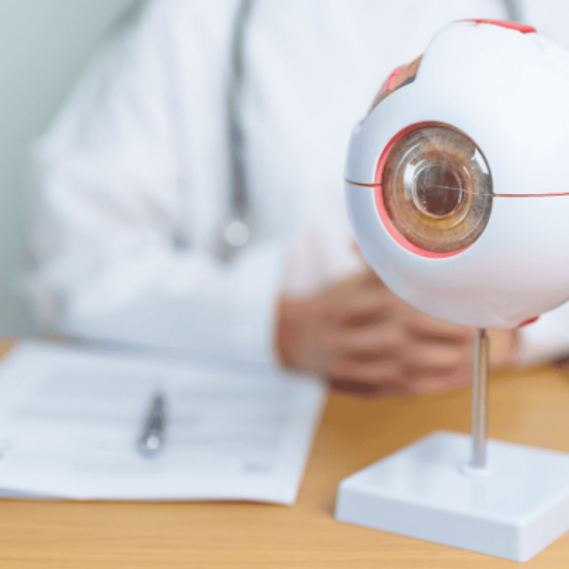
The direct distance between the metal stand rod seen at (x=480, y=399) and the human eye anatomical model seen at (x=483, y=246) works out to eleven centimetres.
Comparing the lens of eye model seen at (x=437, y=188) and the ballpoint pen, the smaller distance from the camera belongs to the lens of eye model.
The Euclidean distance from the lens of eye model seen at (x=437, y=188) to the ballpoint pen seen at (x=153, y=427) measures twenty-five centimetres.
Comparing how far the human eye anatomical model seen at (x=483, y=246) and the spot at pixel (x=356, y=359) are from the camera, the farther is the spot at pixel (x=356, y=359).
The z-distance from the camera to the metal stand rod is sixty-five centimetres.
